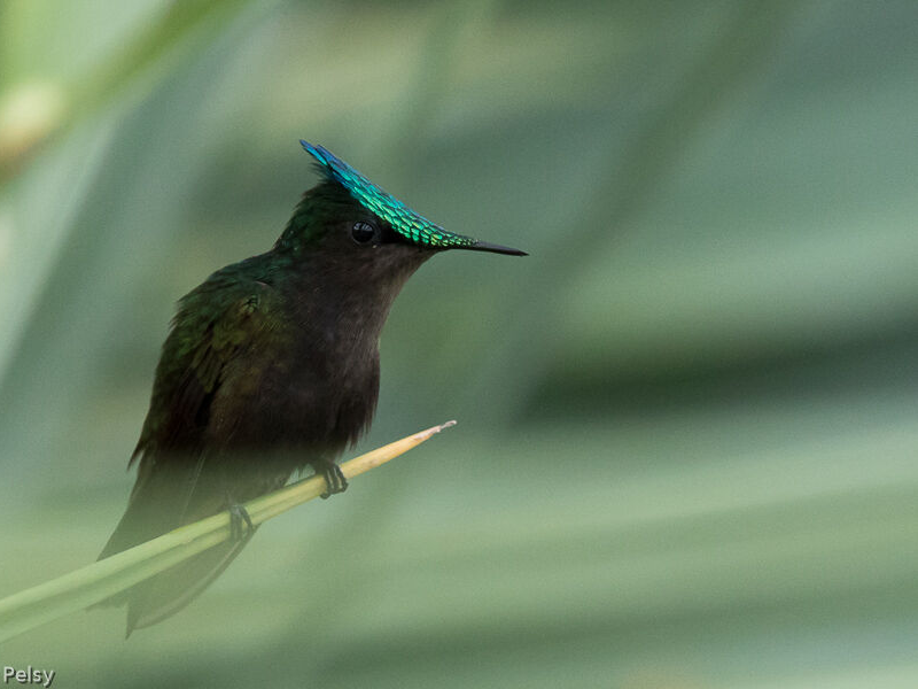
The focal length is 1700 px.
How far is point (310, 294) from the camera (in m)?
0.22
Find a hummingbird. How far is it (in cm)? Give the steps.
Pixel: (272, 371)
Endpoints: (127, 633), (386, 192)
Size in the image = sqrt((386 - 127)^2 + (633 - 192)^2) = 511 px
Physical size: about 6.6 cm
Distance from the camera = focal length * physical size / size in the image = 1700 * 6.6 / 511 = 22.0 cm
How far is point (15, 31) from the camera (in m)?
0.21
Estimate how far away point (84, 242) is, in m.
0.23
